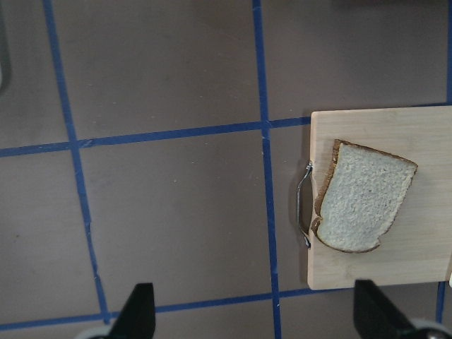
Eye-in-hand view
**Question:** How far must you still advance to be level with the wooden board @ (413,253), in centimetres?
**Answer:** 27.3 centimetres

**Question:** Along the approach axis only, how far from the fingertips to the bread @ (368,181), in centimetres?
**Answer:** 24.2 centimetres

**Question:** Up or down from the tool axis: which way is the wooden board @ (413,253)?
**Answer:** Down

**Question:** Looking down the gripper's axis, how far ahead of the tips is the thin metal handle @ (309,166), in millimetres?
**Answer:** 264 millimetres

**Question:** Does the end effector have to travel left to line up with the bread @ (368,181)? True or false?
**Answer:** False

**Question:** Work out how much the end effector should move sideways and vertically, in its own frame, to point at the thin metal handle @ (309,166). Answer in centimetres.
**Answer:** Right: 9.2 centimetres, up: 3.3 centimetres

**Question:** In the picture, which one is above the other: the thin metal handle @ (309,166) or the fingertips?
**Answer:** The thin metal handle @ (309,166)

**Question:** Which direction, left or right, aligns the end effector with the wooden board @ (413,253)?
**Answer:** Right

